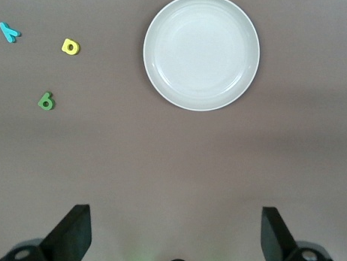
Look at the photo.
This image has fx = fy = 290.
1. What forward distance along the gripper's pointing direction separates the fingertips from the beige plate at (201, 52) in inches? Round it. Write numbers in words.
Fourteen inches
